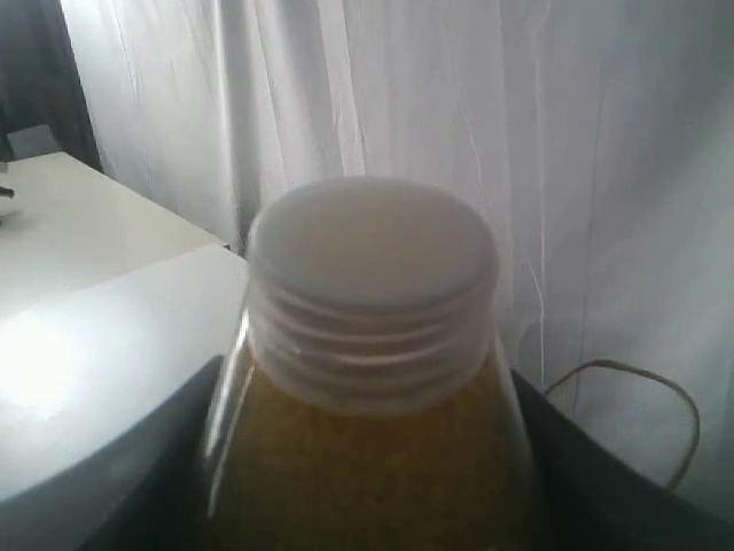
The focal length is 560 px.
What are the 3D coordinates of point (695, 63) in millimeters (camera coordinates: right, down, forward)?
(273, -155, 472)

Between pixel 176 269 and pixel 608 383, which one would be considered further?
pixel 176 269

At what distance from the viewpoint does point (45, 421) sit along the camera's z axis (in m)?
0.720

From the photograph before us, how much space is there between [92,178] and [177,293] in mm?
1046

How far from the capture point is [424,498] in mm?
70

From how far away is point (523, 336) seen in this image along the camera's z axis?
76.9 centimetres

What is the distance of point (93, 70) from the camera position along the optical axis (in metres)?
1.960

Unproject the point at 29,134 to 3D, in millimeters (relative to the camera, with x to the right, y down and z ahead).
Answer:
(-1513, -525, 2567)

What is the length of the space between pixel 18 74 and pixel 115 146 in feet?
2.791

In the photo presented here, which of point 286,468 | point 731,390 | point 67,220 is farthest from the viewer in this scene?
point 67,220

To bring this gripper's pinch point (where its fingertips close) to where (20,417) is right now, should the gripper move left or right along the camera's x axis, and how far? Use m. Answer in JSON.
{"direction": "left", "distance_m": 0.443}

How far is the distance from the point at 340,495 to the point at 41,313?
3.576 ft

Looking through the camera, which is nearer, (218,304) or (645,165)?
(645,165)

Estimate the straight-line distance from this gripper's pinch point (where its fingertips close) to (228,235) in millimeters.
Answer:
1383

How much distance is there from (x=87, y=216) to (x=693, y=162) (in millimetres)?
1416

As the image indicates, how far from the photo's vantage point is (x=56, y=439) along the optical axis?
2.257ft

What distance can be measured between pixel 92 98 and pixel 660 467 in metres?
2.123

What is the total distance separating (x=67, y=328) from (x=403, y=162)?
0.618 metres

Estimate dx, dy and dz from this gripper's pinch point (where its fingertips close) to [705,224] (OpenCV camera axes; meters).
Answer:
(0.304, -0.056, 0.389)

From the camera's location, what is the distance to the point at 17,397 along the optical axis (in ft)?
2.537

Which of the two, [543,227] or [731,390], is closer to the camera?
[731,390]

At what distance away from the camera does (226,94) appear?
3.901ft

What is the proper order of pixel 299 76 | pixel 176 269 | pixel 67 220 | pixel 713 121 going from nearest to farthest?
pixel 713 121 → pixel 299 76 → pixel 176 269 → pixel 67 220

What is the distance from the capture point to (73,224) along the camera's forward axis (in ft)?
4.725

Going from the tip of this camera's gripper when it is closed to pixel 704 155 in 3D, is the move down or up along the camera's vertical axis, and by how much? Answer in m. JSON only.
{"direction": "up", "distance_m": 0.114}

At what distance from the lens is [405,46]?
735 millimetres

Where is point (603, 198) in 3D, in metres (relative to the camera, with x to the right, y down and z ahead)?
(0.246, -0.055, 0.587)
